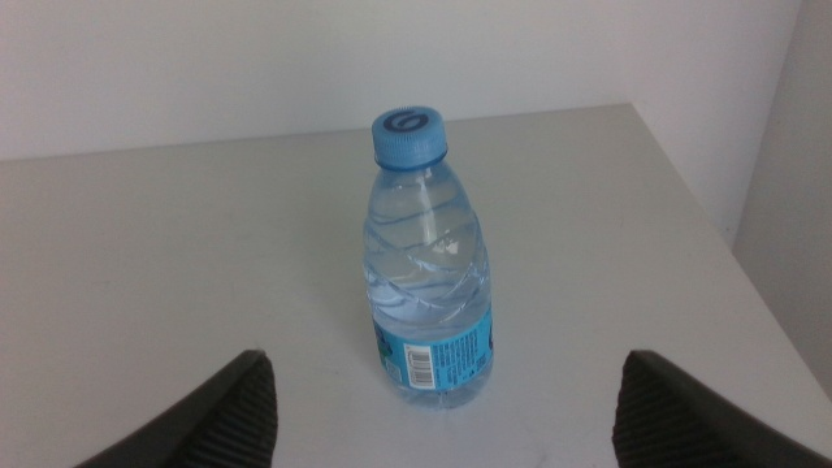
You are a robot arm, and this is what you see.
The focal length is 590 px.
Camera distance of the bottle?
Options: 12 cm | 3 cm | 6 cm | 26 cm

26 cm

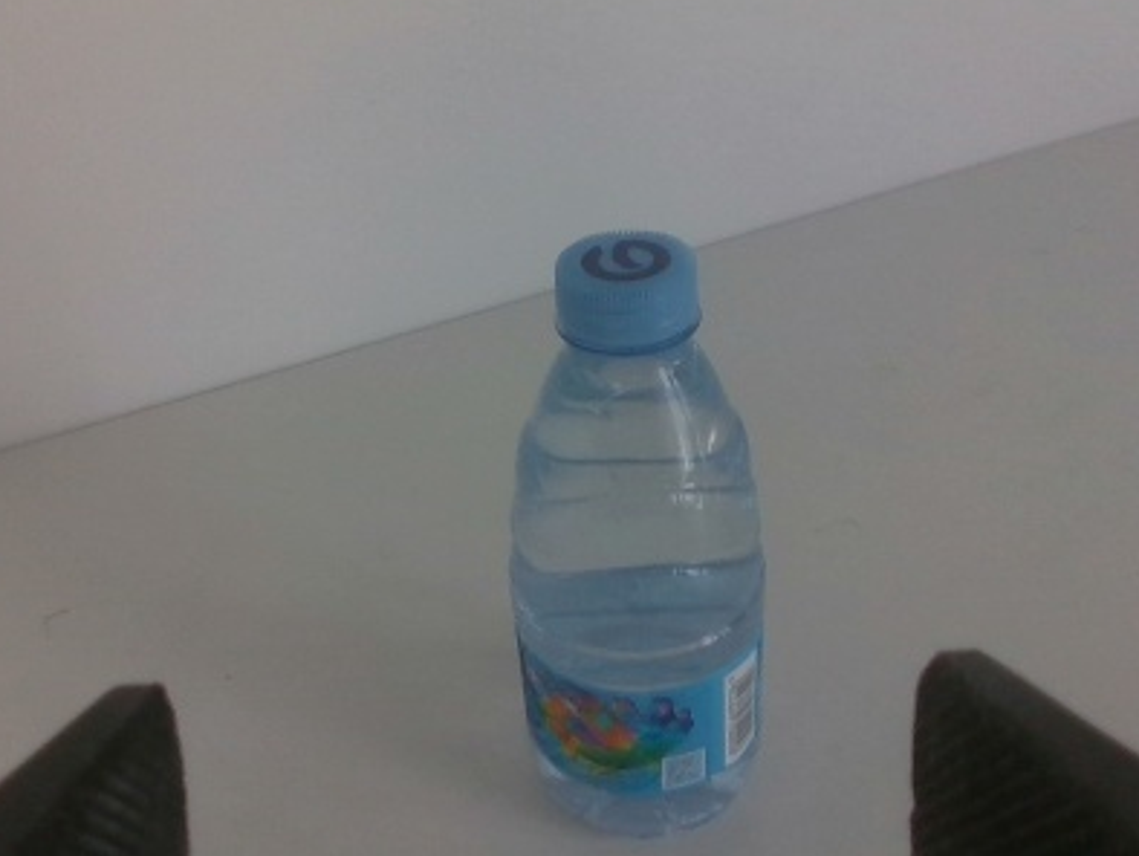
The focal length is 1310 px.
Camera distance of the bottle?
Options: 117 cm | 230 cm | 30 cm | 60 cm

30 cm

